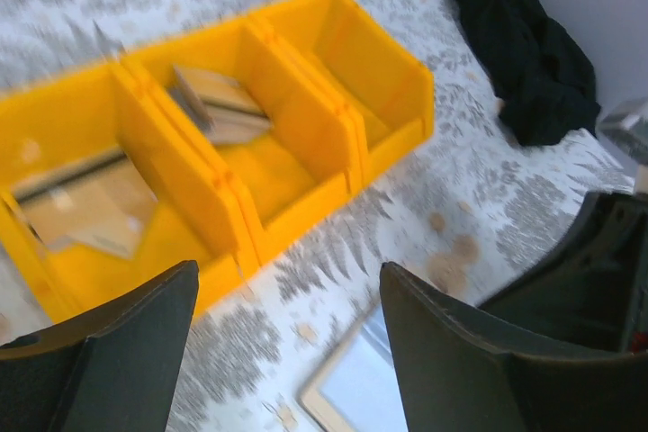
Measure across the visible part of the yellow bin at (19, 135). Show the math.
True size ~ 11.6 cm
Opposite edges: (8, 252), (181, 137)
Apparent size = sqrt((181 - 8)**2 + (252 - 137)**2) = 208 px
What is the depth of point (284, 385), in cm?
28.0
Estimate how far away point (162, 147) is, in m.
0.262
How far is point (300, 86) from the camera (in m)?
0.311
